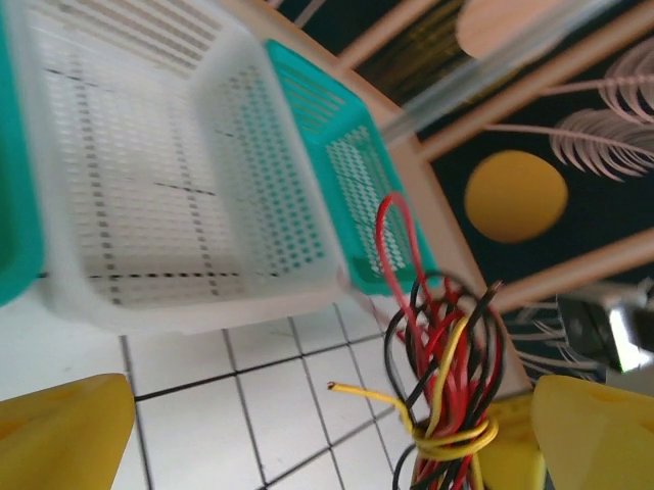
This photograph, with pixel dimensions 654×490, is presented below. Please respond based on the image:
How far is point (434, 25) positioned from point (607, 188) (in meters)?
0.41

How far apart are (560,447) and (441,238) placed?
2.621 feet

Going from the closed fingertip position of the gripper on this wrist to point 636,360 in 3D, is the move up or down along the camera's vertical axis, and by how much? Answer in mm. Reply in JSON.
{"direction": "down", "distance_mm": 24}

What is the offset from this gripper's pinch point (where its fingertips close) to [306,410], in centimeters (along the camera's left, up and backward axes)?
(2.2, -13.9, -33.3)

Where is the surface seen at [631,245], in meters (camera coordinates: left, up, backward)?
(-0.513, 0.003, -0.671)

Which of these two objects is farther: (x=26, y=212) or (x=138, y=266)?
(x=138, y=266)

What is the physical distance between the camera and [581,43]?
724 mm

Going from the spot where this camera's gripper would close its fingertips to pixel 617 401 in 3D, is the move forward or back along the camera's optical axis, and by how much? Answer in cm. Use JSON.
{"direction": "back", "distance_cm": 1.7}

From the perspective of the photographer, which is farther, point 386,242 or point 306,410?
point 386,242

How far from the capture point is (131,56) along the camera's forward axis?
43.4 centimetres

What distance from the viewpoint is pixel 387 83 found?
30.69 inches

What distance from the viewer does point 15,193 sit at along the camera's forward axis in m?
0.19

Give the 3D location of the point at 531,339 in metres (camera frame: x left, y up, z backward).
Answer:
(-0.385, -0.172, -0.747)

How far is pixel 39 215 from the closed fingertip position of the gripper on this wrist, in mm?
182

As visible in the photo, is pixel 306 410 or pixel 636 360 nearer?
pixel 636 360

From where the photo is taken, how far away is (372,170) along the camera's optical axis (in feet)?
2.22

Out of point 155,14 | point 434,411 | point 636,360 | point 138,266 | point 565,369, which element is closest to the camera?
point 434,411

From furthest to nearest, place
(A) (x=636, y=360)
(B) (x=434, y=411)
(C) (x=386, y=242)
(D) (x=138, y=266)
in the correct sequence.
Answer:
(C) (x=386, y=242) > (D) (x=138, y=266) > (A) (x=636, y=360) > (B) (x=434, y=411)

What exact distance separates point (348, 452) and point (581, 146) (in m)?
0.66

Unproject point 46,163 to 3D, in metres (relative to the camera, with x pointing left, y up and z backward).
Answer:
(0.147, 0.044, -0.211)

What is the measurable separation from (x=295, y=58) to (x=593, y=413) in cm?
56.3

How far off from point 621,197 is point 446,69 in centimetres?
39.5

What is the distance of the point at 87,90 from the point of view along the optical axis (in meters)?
0.38

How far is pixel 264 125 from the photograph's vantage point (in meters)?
0.46

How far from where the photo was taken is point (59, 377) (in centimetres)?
26.6

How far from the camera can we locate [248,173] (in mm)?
455

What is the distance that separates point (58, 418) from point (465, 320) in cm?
14.9
